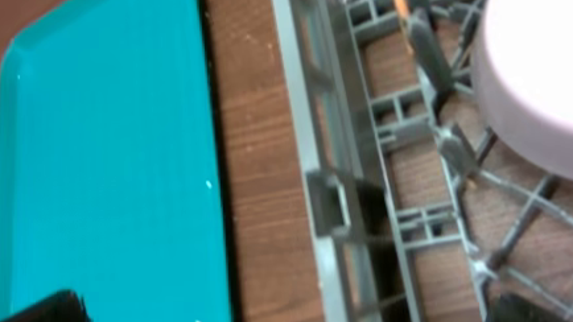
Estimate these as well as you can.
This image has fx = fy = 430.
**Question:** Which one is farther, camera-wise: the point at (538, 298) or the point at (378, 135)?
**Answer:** the point at (378, 135)

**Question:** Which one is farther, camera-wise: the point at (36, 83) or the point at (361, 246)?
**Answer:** the point at (36, 83)

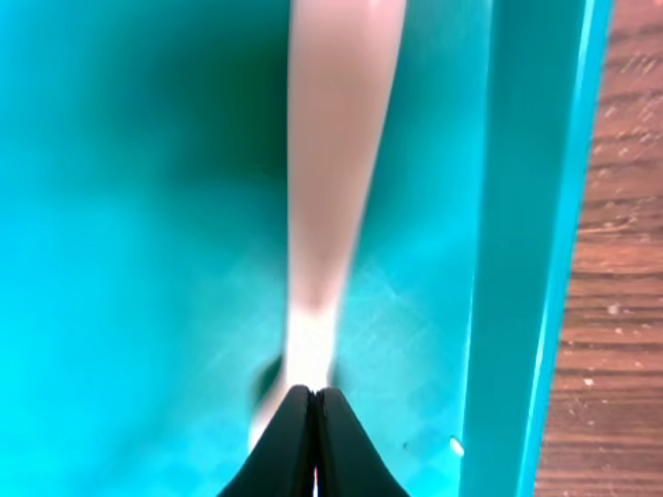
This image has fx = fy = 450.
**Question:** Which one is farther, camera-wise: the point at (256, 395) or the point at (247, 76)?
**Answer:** the point at (256, 395)

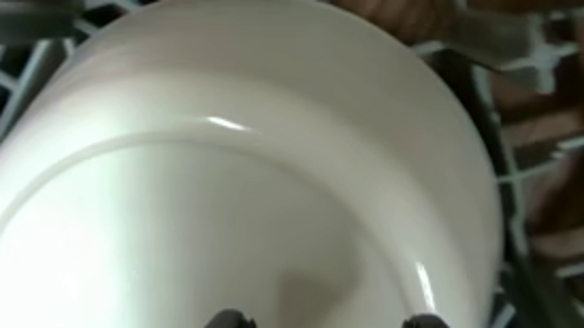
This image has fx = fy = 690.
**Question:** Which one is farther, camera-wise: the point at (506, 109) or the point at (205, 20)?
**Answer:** the point at (506, 109)

